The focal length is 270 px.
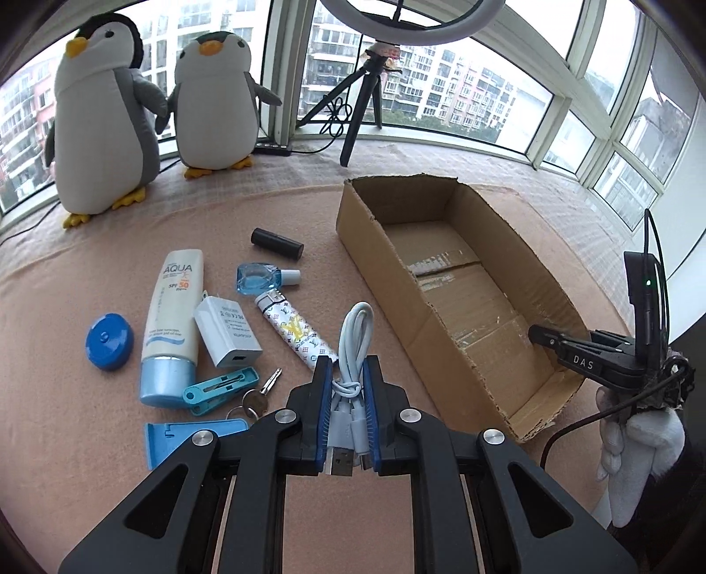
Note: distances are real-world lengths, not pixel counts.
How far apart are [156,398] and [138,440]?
4.6cm

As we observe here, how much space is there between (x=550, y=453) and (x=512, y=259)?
209mm

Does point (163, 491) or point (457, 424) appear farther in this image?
point (457, 424)

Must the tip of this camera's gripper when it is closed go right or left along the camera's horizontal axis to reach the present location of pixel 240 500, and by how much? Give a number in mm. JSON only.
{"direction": "left", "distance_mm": 23}

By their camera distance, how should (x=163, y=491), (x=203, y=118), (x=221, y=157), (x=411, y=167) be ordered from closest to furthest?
(x=163, y=491) → (x=203, y=118) → (x=221, y=157) → (x=411, y=167)

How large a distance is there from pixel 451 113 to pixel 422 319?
63.0 cm

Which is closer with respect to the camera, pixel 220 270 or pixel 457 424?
pixel 457 424

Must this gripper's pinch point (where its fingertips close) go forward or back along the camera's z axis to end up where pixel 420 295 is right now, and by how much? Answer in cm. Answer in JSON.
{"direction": "forward", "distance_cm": 3.8}

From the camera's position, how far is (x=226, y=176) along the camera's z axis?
0.326m

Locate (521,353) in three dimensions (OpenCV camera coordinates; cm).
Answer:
(17.3, 5.8, 22.5)

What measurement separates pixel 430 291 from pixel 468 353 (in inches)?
2.76

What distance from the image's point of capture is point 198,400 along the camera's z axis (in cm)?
13.8

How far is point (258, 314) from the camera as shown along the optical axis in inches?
8.27

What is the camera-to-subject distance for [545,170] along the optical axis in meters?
0.802

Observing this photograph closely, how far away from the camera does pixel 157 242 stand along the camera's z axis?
0.234 m

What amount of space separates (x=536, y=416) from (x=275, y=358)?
0.655 ft

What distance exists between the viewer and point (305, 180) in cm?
34.2

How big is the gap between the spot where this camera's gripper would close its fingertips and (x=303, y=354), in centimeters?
6.6

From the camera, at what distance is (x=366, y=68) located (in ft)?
1.053

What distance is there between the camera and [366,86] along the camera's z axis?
33.0 centimetres

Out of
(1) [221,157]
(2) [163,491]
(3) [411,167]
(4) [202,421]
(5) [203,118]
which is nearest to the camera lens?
(2) [163,491]

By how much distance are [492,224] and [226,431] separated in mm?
323

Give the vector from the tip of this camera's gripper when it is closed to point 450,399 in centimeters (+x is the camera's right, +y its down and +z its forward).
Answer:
(6.9, 3.6, 3.3)

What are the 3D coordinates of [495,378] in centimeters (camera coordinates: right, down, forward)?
(12.9, 7.3, 20.4)

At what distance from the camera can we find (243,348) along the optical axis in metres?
0.162

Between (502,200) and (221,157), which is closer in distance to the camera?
(221,157)

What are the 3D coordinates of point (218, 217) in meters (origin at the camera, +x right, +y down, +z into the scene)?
(-0.144, -0.086, 0.270)
